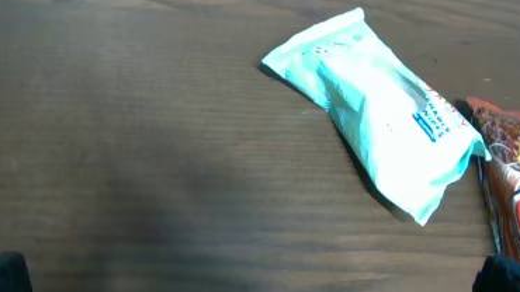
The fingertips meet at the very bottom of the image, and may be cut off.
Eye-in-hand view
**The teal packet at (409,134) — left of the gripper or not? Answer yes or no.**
No.

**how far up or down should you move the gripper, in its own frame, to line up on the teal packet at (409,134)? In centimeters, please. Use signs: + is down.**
3.6

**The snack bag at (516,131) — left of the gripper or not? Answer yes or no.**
No.

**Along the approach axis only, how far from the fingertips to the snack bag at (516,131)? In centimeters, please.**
15.5

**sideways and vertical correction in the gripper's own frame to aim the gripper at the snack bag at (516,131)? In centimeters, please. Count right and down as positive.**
15.0, 4.6

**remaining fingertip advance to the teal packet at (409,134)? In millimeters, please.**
132

